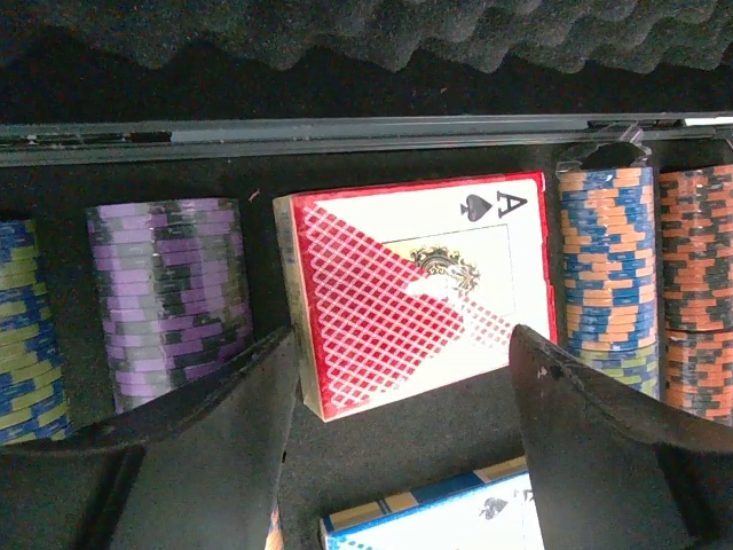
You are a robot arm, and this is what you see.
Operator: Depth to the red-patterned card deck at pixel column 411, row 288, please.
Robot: ~152 millimeters
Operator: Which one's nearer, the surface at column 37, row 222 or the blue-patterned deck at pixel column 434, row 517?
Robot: the surface at column 37, row 222
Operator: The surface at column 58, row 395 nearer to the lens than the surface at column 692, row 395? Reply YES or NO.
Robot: YES
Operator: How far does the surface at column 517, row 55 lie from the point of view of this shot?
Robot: ~160 millimeters
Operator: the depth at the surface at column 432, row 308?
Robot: ~155 millimeters
